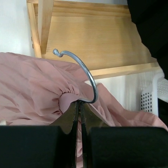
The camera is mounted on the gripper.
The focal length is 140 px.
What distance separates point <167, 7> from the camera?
33.0 cm

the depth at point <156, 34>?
35.9 cm

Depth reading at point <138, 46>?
50.9 cm

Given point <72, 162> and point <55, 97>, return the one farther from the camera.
Point <55, 97>

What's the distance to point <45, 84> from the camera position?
21.6 cm

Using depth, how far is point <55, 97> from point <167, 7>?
34.1 cm

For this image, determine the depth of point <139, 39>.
52.0 cm

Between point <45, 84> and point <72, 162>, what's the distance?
16.1 cm

